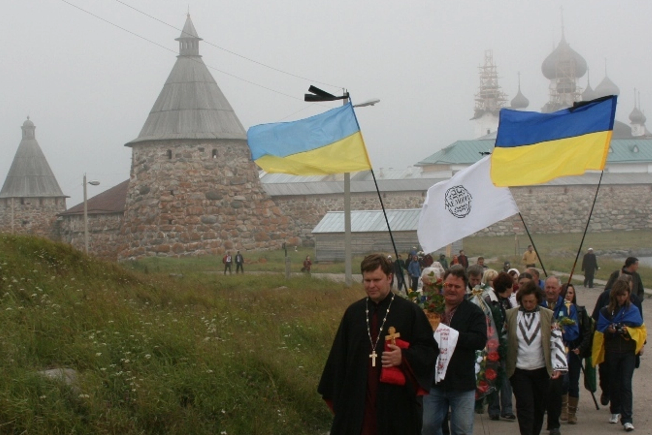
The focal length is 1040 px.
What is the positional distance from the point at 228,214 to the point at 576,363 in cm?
3343

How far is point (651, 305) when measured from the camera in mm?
21861

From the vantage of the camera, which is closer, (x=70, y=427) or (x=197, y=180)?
(x=70, y=427)

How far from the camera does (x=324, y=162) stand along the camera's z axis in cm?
1060

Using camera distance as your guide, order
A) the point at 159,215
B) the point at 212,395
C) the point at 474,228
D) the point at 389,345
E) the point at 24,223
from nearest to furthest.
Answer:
the point at 389,345 < the point at 212,395 < the point at 474,228 < the point at 159,215 < the point at 24,223

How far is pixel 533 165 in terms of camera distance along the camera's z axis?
10.0m

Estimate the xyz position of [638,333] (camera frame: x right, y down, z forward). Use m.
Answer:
(2.63, 0.98, 8.85)

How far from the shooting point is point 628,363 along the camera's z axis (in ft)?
28.7

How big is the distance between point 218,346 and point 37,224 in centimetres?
4497

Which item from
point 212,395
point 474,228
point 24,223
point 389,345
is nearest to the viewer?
point 389,345

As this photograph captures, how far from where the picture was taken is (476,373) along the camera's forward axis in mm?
7641

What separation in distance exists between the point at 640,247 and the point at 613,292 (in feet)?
145

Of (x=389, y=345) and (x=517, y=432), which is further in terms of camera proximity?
(x=517, y=432)

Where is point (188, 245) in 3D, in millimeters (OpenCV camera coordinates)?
(-5409, 1109, 40797)

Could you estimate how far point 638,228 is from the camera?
59.6 meters

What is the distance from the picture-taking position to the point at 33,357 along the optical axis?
24.5 feet

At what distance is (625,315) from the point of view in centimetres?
890

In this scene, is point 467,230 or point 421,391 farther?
point 467,230

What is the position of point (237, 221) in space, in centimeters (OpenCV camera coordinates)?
(-360, 17, 4228)

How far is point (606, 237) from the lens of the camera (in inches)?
2196

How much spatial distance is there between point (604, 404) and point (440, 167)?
2417 inches

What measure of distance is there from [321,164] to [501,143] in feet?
5.94

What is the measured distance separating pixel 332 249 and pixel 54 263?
29.0 meters
